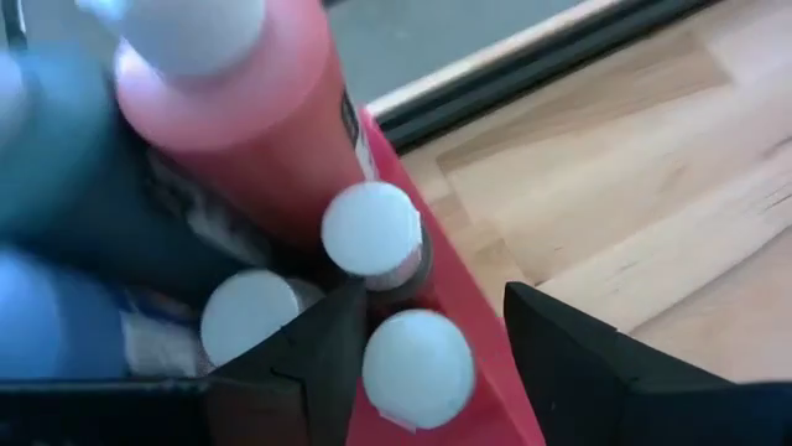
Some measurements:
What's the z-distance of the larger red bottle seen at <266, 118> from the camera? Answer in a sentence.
That's 0.080m.

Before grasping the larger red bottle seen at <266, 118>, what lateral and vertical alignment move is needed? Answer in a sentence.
Slide 0.037m to the left and 0.048m up.

